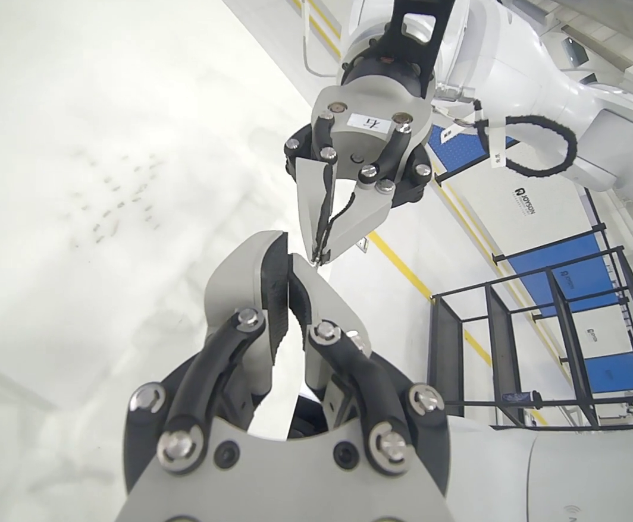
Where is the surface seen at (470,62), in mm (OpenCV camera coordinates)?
(124, -159, 229)

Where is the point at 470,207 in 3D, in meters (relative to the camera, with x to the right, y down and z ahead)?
(2.010, -0.705, 3.857)

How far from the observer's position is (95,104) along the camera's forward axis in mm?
238

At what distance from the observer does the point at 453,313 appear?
2421 millimetres

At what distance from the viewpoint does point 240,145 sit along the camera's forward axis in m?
0.365

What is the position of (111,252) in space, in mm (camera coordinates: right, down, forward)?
(-169, -7, 217)

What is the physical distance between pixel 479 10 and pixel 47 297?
1.328 ft

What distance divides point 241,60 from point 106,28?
0.200m

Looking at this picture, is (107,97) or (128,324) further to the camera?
(107,97)

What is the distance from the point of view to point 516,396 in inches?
62.23

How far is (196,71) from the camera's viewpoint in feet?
1.126

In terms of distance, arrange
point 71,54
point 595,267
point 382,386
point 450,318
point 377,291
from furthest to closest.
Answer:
1. point 595,267
2. point 450,318
3. point 377,291
4. point 71,54
5. point 382,386

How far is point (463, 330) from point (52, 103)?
9.792 ft

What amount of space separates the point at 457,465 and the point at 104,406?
388 millimetres

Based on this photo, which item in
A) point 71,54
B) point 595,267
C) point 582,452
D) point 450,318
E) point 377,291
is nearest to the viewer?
point 71,54

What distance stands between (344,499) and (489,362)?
3.455 meters

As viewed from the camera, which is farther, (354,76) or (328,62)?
(328,62)

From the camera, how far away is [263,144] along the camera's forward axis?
403 millimetres

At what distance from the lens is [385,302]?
75.60 inches

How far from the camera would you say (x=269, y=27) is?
193.9 cm

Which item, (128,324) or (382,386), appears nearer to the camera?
(382,386)

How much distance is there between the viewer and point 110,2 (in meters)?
0.277

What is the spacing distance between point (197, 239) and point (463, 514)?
416mm
